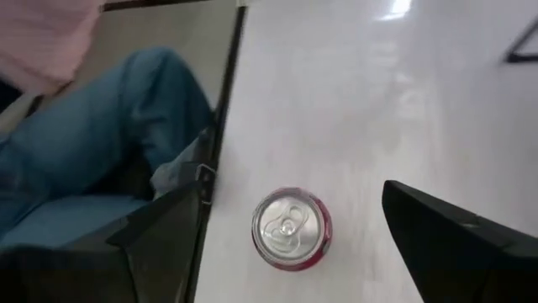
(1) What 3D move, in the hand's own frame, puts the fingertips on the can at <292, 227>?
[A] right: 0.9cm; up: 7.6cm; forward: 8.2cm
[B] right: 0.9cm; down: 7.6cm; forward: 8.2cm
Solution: B
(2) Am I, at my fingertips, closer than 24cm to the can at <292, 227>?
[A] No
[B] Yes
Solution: B
